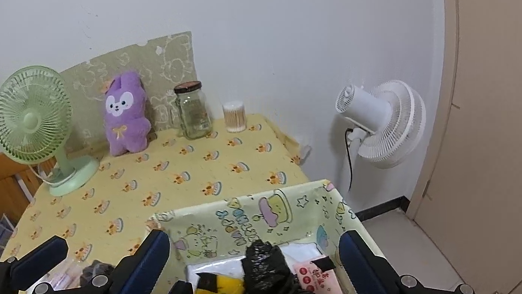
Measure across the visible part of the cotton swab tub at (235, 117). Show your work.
Actual span: about 5.8 cm
Opposite edges: (224, 118), (246, 115)
Span in pixels = sqrt((246 - 224)^2 + (118 - 115)^2) = 22 px
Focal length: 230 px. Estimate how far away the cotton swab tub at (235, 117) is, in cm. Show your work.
Depth = focal length * actual span / span in pixels = 230 * 5.8 / 22 = 60.6 cm
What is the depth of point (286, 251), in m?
0.265
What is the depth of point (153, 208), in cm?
37.4
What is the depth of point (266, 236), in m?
0.253
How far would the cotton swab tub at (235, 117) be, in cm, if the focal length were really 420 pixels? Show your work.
Depth = focal length * actual span / span in pixels = 420 * 5.8 / 22 = 110.7 cm
